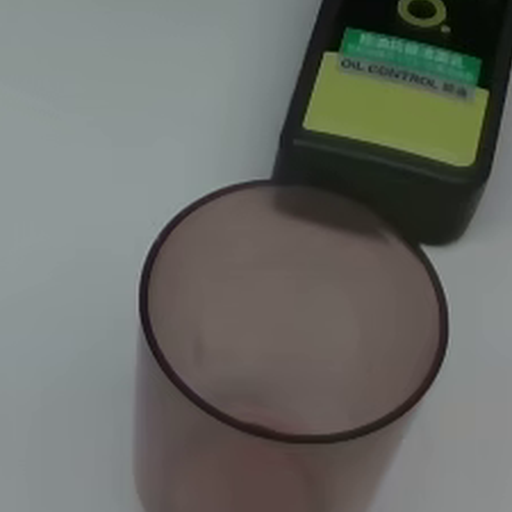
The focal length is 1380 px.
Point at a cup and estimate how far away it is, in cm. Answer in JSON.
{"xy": [294, 378], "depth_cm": 38.1}
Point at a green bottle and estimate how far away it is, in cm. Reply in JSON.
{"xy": [406, 83], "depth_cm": 43.3}
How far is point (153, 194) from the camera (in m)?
0.454
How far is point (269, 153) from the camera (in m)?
0.465
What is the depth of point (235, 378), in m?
0.388
